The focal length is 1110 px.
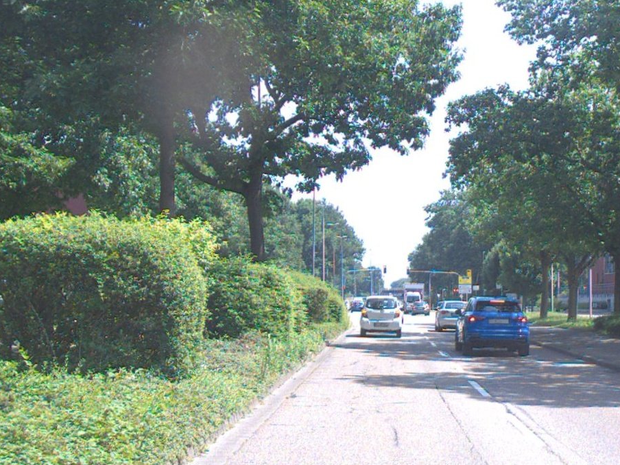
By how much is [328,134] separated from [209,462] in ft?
96.6

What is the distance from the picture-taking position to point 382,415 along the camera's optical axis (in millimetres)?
14613

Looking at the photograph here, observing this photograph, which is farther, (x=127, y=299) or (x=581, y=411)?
(x=581, y=411)

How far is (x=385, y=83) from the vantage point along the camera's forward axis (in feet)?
111

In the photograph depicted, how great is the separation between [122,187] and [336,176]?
1362 centimetres

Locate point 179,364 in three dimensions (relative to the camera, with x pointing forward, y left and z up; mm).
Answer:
(13020, 1520, -1476)

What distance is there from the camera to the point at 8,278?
41.1ft

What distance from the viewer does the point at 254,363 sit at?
18030 mm

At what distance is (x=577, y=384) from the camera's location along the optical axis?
20.2 meters

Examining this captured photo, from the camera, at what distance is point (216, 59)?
18.3m

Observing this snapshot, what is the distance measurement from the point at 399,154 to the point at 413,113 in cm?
173

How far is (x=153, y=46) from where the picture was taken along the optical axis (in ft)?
62.2

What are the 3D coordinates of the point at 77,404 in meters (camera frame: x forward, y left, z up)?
(10.06, 2.08, -1.48)

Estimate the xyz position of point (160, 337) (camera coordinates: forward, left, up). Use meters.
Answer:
(13.10, 1.75, -1.18)

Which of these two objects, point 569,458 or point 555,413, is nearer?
point 569,458

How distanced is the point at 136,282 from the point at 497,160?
2896cm

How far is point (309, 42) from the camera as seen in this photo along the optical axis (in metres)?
22.6

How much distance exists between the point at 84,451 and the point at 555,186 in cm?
3637

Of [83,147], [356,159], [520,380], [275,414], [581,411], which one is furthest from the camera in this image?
[83,147]

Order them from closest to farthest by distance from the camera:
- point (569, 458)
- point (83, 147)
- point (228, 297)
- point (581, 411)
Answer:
1. point (569, 458)
2. point (581, 411)
3. point (228, 297)
4. point (83, 147)

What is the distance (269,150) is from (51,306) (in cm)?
1963

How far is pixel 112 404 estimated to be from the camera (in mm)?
10382

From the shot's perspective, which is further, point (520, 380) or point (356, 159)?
point (356, 159)
